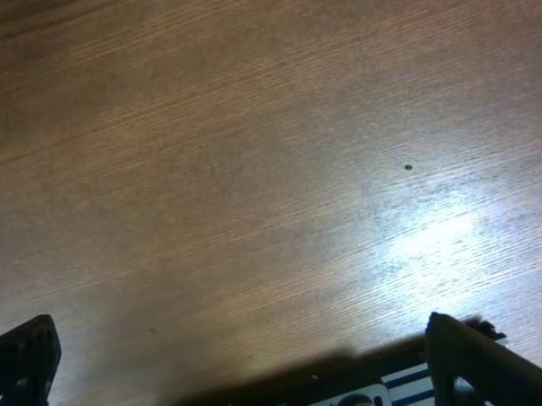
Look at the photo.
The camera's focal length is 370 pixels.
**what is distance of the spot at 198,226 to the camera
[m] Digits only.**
0.269

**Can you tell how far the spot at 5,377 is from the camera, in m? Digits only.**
0.069

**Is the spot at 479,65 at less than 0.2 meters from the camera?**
No

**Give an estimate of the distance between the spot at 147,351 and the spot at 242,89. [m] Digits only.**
0.215

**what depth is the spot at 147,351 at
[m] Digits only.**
0.285

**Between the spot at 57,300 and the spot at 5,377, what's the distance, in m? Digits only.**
0.230

